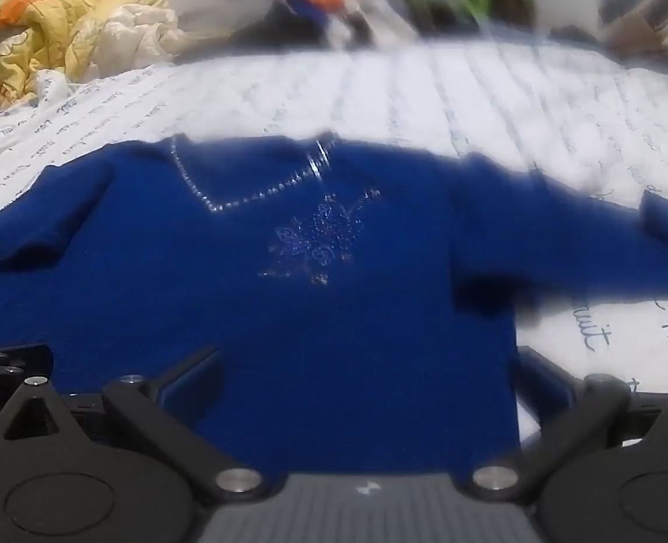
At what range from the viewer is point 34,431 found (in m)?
0.070

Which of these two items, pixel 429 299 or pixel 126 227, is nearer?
pixel 429 299

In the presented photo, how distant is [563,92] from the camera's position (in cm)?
53.8

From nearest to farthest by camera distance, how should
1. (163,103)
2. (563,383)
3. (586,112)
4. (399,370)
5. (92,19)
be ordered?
(563,383) < (399,370) < (586,112) < (163,103) < (92,19)

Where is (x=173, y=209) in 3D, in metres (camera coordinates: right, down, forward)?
(-0.127, -0.048, 0.329)

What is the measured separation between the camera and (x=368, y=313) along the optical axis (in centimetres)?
23.7

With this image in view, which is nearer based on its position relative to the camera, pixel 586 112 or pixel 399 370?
pixel 399 370

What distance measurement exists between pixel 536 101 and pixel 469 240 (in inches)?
14.51

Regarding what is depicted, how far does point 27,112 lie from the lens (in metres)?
0.626

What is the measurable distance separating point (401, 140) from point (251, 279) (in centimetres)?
23.4

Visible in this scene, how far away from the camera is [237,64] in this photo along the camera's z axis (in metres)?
0.691

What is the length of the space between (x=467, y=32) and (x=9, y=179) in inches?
37.48

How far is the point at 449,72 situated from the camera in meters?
0.610

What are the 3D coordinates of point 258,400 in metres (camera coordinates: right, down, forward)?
(-0.036, 0.060, 0.199)

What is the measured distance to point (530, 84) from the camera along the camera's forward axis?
0.564m

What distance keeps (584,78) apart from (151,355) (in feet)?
2.409

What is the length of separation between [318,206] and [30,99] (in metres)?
0.743

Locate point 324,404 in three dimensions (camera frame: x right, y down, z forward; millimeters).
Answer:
(-5, 61, 196)

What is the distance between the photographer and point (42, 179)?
373 millimetres

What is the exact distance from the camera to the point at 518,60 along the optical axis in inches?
26.14

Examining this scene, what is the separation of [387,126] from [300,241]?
0.213 m

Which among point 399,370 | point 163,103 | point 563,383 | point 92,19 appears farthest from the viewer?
point 92,19

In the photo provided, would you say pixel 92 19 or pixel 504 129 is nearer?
pixel 504 129
